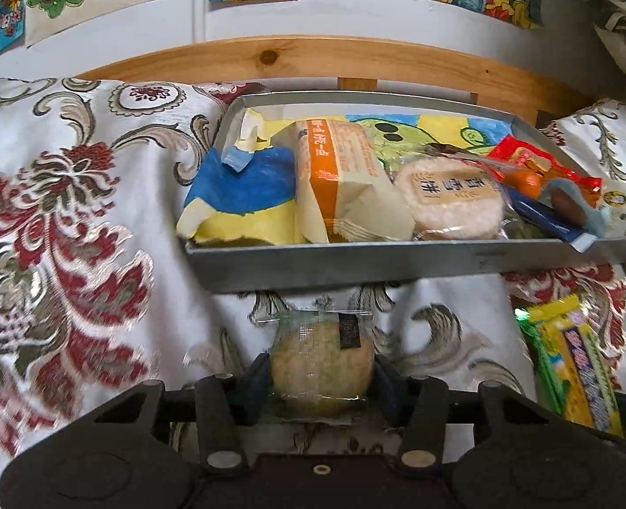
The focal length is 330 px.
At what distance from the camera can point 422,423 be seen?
69mm

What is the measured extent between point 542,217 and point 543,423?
163 millimetres

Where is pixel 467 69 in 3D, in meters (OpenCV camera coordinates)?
(0.199, -0.248, 0.350)

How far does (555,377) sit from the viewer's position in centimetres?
13.8

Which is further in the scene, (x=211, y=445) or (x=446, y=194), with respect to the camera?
(x=446, y=194)

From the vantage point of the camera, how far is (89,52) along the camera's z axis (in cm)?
32.8

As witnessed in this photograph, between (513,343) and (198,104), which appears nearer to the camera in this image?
(513,343)

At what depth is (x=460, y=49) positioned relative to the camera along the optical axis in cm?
39.0

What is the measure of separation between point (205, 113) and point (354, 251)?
0.178m

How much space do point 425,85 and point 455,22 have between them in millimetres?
150

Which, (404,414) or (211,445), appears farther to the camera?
(404,414)

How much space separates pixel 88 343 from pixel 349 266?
5.52 inches

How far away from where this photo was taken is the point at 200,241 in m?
0.163

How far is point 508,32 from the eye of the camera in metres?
0.371

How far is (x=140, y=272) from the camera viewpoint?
148mm

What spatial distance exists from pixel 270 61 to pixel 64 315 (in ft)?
1.090

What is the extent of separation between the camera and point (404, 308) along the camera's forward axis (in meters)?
0.179

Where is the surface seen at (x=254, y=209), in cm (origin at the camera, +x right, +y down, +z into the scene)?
(-4.0, -3.1, 22.6)

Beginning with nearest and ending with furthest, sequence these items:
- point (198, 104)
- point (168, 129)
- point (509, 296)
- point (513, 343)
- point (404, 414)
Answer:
point (404, 414), point (513, 343), point (509, 296), point (168, 129), point (198, 104)

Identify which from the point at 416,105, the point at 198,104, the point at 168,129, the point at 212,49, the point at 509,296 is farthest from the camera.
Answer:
the point at 416,105

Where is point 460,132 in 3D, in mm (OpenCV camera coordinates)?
(173, -148, 345)

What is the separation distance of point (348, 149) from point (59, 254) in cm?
16.7

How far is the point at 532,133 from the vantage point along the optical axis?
1.060 ft
